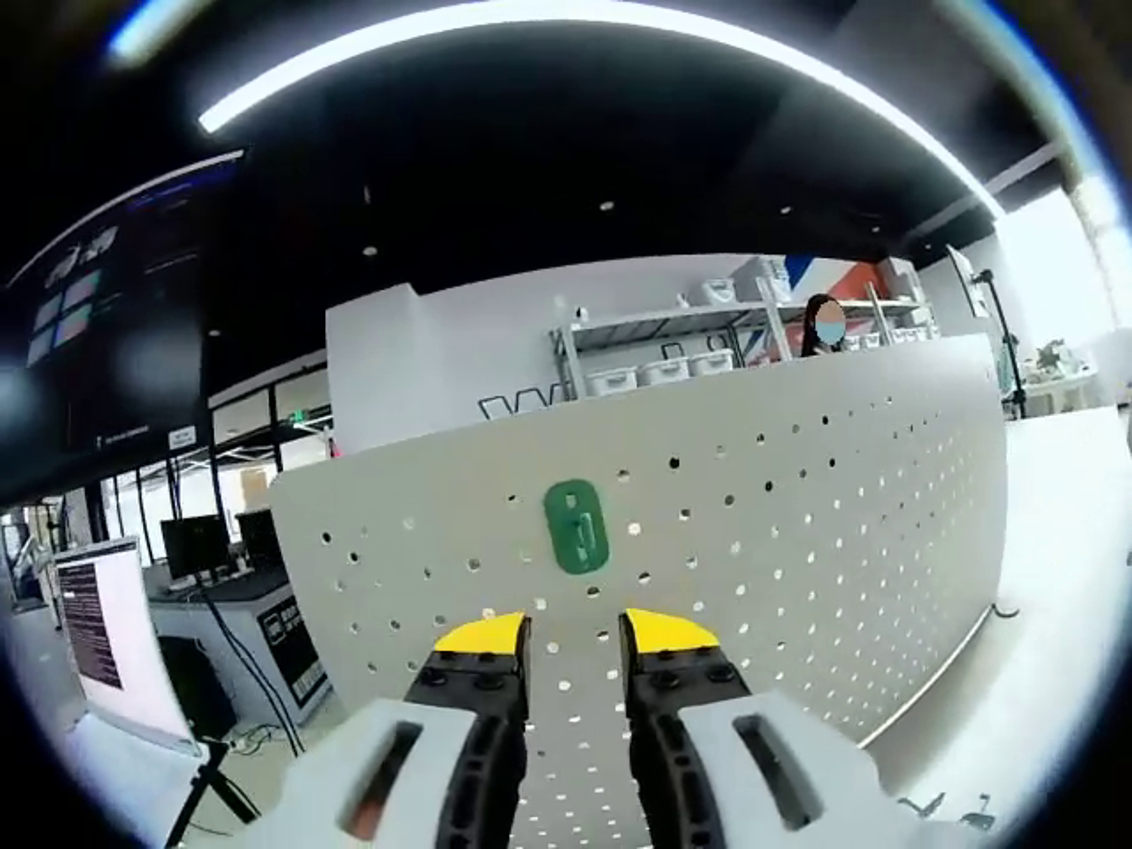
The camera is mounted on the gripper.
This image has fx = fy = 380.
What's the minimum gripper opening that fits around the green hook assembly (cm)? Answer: 2.5
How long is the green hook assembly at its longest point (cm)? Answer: 4.4
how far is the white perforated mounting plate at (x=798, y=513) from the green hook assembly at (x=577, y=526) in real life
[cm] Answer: 12.4
